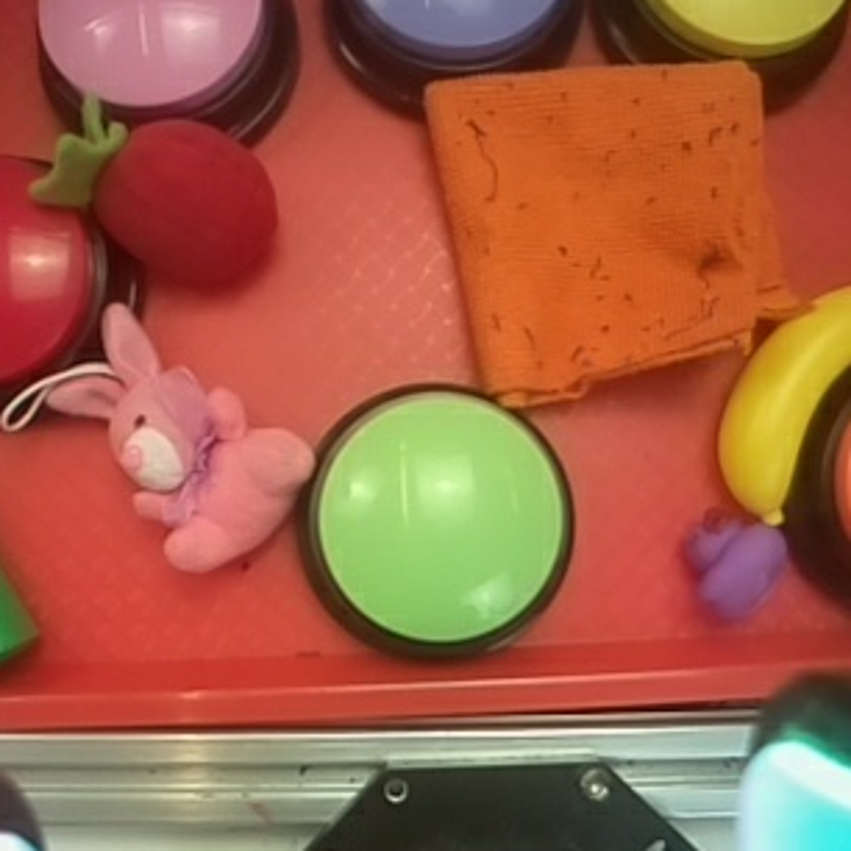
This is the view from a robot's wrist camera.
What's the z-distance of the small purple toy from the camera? Approx. 28.0 centimetres.
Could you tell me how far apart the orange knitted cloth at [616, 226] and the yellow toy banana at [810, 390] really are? Approx. 8.0 centimetres.
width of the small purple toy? Approx. 2.8 centimetres.
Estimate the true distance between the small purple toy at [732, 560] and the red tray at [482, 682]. Approx. 8.6 centimetres.
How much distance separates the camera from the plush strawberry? Approx. 27.7 centimetres.
